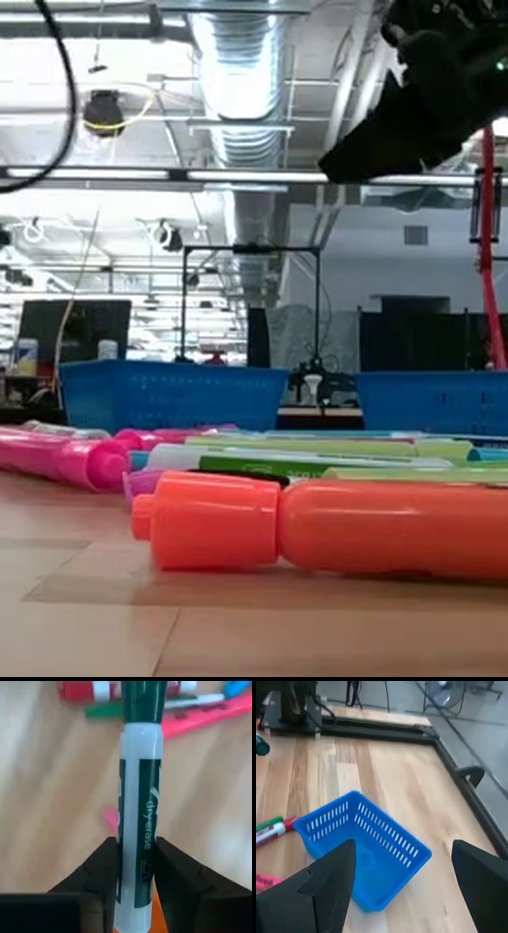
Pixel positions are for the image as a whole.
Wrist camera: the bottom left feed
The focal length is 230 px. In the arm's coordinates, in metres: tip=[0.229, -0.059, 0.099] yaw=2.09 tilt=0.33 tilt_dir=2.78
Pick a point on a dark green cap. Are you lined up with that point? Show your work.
Dark green cap: at (143, 700)
Going straight down, the gripper lands at: (97, 812)
Offset right in the image: about -0.005 m (measured in the arm's xy plane; from this camera angle, the point appears right of the landing spot)
Offset up in the image: about 0.062 m
Image right, in the arm's axes = (cos(yaw), sin(yaw)) = (cos(2.09), sin(2.09)) = (-0.496, 0.868)
Image up, in the arm's axes = (-sin(yaw), cos(yaw)) = (-0.868, -0.496)
Move = offset right * image right + offset up * image up = -0.005 * (-0.496, 0.868) + 0.062 * (-0.868, -0.496) = (-0.051, -0.035) m
Target = tip + move = (0.229, -0.059) + (-0.051, -0.035) = (0.178, -0.094) m
Distance to move = sqrt((-0.051)^2 + (-0.035)^2) = 0.062 m
Lined up (within 0.02 m)? 0.062 >= 0.02, so no
